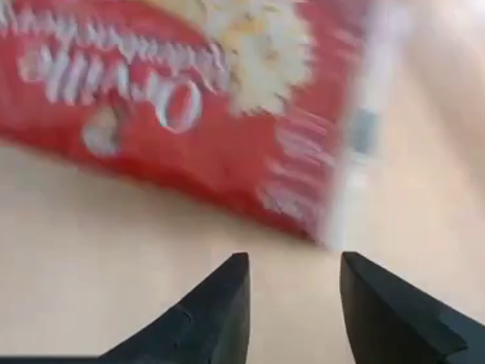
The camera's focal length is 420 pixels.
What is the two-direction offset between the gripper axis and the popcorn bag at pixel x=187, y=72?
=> Move 3.5 cm left and 4.5 cm up.
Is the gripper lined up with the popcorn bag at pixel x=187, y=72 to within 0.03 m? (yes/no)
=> No.
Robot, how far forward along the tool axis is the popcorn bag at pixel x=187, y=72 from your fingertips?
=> 4.5 cm in the pointing direction.
